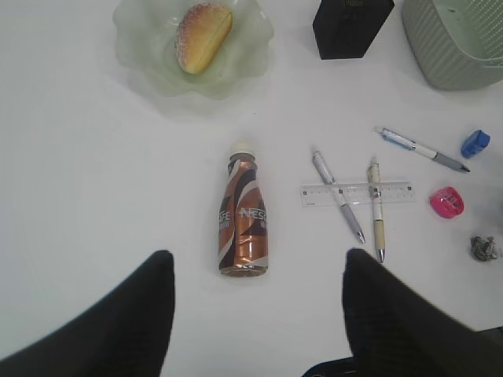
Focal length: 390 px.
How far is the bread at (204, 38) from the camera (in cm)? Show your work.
Real size ~ 6.0 cm
Edge pixels: (180, 24), (219, 47)
Size in pixels = sqrt((219 - 180)**2 + (47 - 24)**2) = 45 px
Distance = focal length * real size / size in pixels = 390 * 6.0 / 45 = 52.0 cm
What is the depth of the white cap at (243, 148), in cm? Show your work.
Real size ~ 2.7 cm
Edge pixels: (231, 148), (252, 149)
Size in pixels = sqrt((252 - 231)**2 + (149 - 148)**2) = 21 px
Distance = focal length * real size / size in pixels = 390 * 2.7 / 21 = 50.1 cm
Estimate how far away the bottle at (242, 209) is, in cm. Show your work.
Real size ~ 5.2 cm
Edge pixels: (220, 209), (265, 209)
Size in pixels = 265 - 220 = 45 px
Distance = focal length * real size / size in pixels = 390 * 5.2 / 45 = 45.1 cm
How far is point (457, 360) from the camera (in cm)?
6.5
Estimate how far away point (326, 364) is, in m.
0.446
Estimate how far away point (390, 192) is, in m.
0.535
